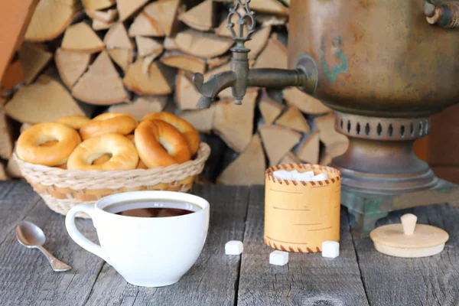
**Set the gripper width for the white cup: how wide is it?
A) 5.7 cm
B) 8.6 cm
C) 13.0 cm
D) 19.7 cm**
B

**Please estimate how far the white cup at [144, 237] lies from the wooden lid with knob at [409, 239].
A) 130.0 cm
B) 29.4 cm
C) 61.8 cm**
B

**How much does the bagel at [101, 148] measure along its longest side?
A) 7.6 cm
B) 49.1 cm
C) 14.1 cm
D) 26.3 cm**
A

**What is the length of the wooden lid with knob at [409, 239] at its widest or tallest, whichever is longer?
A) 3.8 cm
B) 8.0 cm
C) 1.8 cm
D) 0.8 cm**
B

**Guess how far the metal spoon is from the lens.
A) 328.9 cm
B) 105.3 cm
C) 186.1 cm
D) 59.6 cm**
B

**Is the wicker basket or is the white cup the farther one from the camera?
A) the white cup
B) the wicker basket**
B

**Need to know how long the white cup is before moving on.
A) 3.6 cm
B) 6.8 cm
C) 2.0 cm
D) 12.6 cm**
D

